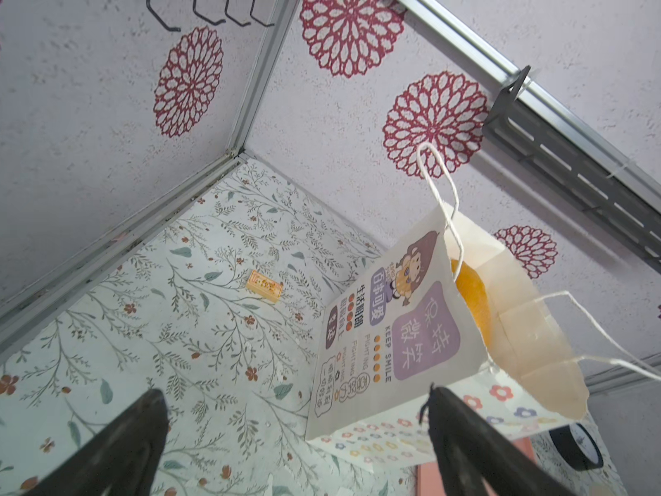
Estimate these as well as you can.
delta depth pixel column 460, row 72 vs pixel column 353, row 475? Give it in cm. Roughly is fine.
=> around 20cm
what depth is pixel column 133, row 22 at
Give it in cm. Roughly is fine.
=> around 27cm
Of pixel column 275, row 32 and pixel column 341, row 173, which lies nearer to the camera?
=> pixel column 275, row 32
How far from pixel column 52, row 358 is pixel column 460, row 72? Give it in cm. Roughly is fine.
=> around 75cm
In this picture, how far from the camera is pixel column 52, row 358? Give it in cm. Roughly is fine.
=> around 27cm
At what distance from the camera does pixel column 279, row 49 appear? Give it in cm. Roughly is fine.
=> around 60cm
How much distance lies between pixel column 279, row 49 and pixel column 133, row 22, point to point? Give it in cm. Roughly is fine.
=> around 39cm
